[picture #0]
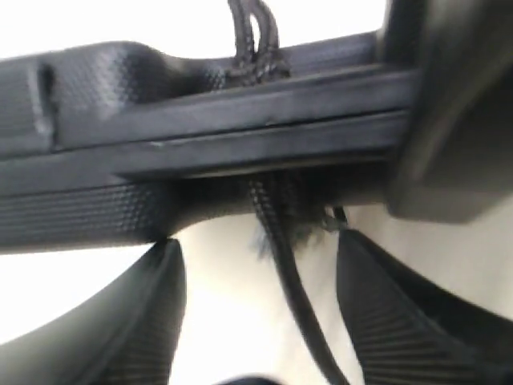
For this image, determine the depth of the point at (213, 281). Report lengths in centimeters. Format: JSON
{"result_cm": 24.0}
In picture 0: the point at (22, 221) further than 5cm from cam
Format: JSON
{"result": true}
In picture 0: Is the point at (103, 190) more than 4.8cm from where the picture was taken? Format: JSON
{"result": true}
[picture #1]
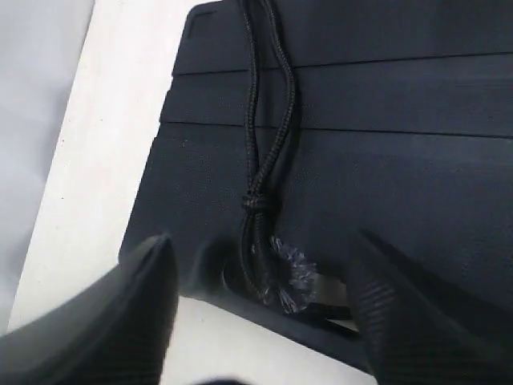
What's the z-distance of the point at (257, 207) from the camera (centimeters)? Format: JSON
{"result_cm": 21.7}
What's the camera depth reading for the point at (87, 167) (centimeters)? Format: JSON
{"result_cm": 43.5}
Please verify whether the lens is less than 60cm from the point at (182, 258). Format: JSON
{"result": true}
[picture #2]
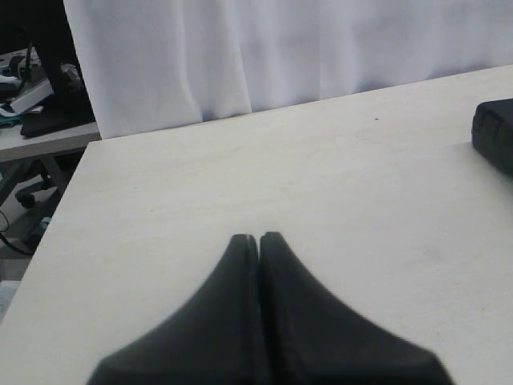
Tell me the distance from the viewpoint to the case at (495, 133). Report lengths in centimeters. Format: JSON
{"result_cm": 44.1}
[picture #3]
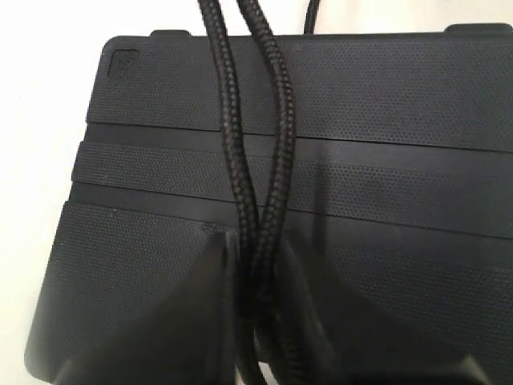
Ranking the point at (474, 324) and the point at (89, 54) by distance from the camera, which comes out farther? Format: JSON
{"result": "point at (89, 54)"}
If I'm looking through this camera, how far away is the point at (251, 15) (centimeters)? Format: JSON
{"result_cm": 13.4}
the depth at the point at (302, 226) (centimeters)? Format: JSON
{"result_cm": 18.8}
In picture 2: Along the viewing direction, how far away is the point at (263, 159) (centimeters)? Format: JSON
{"result_cm": 54.8}
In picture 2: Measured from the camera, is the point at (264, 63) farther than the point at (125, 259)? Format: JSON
{"result": true}
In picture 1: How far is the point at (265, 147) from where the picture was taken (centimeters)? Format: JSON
{"result_cm": 22.9}
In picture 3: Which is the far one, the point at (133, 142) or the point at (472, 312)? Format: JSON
{"result": "point at (133, 142)"}
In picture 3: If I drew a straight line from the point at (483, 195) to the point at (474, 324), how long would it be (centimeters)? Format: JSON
{"result_cm": 5.3}
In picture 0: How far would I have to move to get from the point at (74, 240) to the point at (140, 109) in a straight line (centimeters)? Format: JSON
{"result_cm": 3.8}
